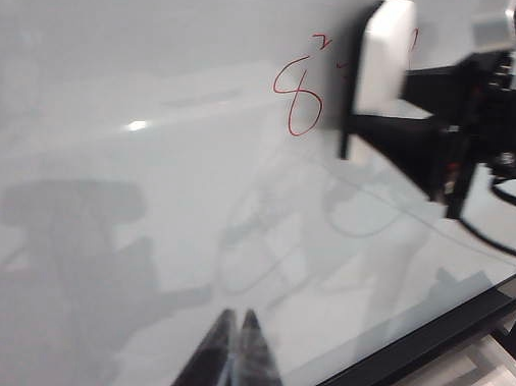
**Bucketing x into two bins where bin 0 is the right half, which does the eraser fall in, column 1 or column 0?**
column 0

**Is the eraser neither left of the centre nor in the exact middle of the photo?**
yes

